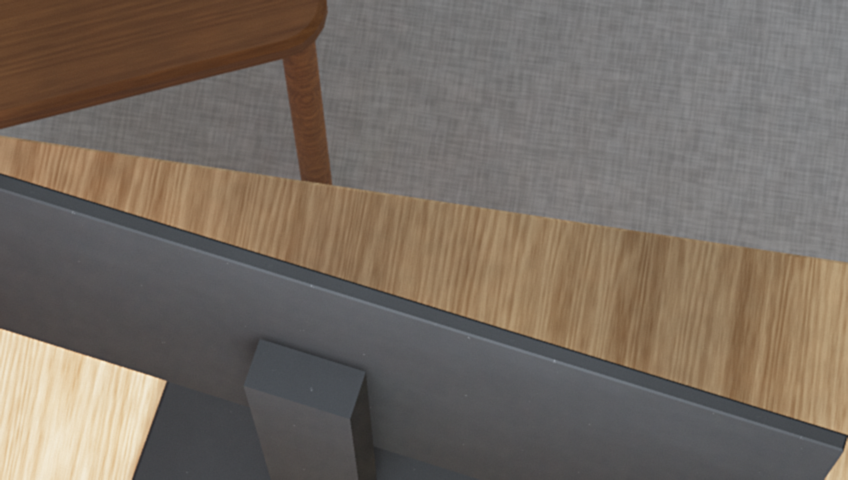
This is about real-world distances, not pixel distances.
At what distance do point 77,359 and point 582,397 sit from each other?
0.468m

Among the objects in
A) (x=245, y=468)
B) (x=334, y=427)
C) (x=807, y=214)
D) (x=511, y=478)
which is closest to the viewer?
(x=334, y=427)

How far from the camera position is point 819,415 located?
1.626 metres

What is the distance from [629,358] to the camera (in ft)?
5.367

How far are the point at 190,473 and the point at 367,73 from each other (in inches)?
40.68

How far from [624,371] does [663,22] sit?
1.424 m

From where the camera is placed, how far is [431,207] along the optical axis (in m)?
1.663

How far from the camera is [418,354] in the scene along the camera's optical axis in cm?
128.4

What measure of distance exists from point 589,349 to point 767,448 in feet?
1.312

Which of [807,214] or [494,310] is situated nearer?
[494,310]

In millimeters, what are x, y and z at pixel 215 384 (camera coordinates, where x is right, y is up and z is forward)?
(-114, -79, 1499)

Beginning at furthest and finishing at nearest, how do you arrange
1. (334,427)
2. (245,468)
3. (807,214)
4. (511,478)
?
(807,214) > (245,468) > (511,478) > (334,427)

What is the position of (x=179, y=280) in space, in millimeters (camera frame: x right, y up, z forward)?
(-116, -19, 1295)

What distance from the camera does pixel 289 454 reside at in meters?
1.478

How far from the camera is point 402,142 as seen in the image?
2.575 meters

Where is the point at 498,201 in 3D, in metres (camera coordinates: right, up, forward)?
(0.070, 0.036, 2.558)

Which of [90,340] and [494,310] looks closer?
[90,340]

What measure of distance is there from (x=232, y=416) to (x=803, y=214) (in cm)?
105.4

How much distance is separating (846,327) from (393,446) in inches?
12.12

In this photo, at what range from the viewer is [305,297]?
124.9 cm

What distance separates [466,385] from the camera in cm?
131.3

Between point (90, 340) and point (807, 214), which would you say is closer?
point (90, 340)

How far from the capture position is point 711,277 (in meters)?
1.650
